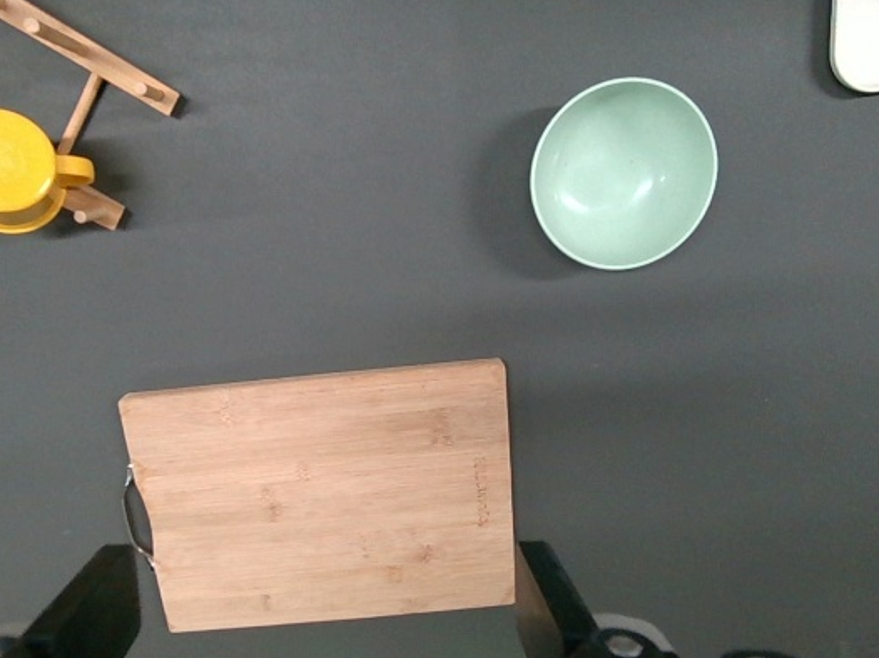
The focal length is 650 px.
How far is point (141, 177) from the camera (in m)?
0.517
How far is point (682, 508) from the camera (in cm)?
59.1
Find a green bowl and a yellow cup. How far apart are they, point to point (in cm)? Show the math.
Green bowl: pixel (625, 157), depth ≈ 49.9 cm
Yellow cup: pixel (9, 181), depth ≈ 41.5 cm
Difference in the image plane ≈ 43.3 cm
Depth difference = 49.9 - 41.5 = 8.4 cm
Distance = sqrt(difference in the image plane^2 + depth difference^2) = sqrt(43.3^2 + 8.4^2) = 44.1 cm
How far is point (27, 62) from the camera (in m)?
0.494
